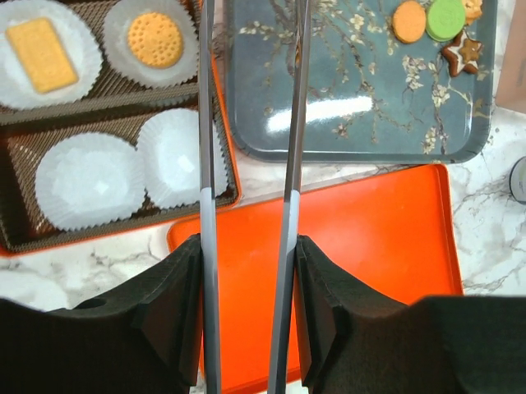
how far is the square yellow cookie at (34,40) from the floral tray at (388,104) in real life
Roughly 0.346 m.
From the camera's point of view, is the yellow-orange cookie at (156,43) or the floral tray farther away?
The floral tray.
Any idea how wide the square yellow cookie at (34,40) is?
Roughly 0.036 m.
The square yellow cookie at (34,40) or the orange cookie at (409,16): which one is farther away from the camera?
The orange cookie.
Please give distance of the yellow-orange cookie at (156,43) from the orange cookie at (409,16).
Roughly 0.267 m.
